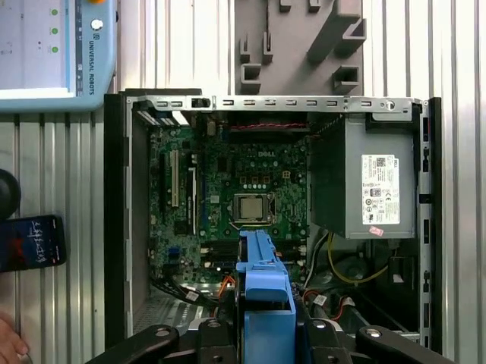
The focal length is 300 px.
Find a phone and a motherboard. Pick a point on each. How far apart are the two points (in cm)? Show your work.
Phone: pixel (33, 243), depth ≈ 45.8 cm
Motherboard: pixel (216, 187), depth ≈ 46.6 cm
Offset across the image ≈ 29.5 cm
Depth offset = 46.6 - 45.8 = 0.8 cm
Straight-line distance = sqrt(offset across the image^2 + depth offset^2) = sqrt(29.5^2 + 0.8^2) = 29.5 cm
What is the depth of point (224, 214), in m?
0.466
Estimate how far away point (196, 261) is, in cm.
46.2
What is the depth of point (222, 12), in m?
0.483
